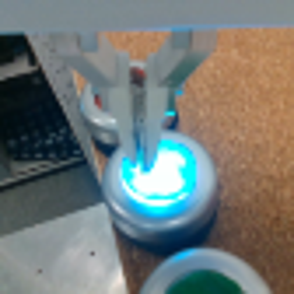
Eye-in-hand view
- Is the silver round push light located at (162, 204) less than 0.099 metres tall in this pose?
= Yes.
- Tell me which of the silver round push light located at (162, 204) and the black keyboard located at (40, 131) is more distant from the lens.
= black keyboard
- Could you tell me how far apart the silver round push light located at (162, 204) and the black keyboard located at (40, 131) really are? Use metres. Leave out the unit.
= 1.779
